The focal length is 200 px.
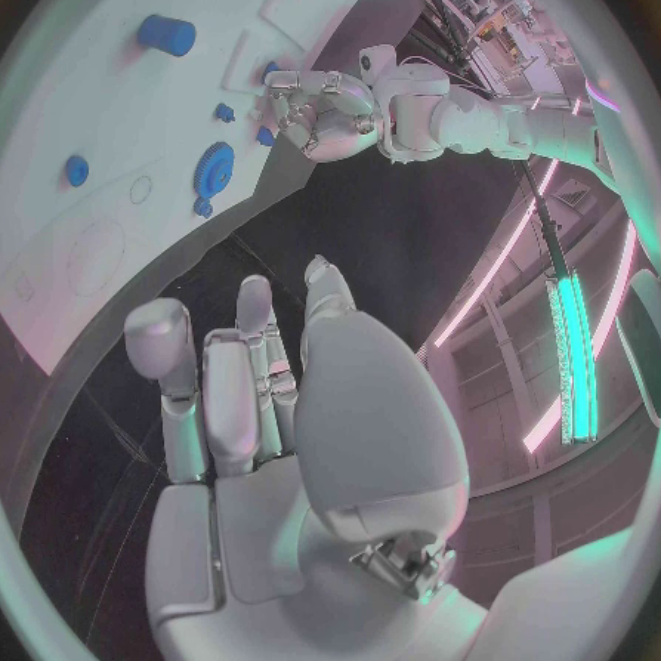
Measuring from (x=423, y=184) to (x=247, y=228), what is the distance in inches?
36.16

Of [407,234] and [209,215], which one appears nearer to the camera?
[209,215]

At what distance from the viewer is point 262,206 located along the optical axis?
44.7cm

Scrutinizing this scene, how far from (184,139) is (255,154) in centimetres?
16.0

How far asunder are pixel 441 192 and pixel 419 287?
47.1 cm

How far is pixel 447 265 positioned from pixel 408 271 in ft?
0.905

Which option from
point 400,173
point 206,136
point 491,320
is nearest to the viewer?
point 206,136

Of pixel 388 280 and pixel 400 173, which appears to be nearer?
pixel 400 173

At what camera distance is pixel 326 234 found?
95.7 centimetres

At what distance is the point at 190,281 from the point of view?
0.627m

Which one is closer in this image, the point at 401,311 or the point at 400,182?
the point at 400,182

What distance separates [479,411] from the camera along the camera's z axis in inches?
90.63

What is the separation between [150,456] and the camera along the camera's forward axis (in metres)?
0.423

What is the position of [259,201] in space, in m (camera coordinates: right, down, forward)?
(-0.164, -0.245, 0.415)

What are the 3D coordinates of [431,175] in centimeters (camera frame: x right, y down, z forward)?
(54.7, -66.7, 87.8)

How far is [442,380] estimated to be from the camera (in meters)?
2.199

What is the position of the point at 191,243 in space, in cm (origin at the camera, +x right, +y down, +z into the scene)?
(-21.1, -10.9, 24.8)

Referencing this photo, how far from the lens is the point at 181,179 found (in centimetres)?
15.0

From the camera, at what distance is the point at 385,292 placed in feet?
3.761

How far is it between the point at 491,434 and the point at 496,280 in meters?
1.782

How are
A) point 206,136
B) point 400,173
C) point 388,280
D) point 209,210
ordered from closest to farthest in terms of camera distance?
point 206,136 < point 209,210 < point 400,173 < point 388,280

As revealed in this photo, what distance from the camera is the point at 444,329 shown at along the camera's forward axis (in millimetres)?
2313

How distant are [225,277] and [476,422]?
10.316 ft
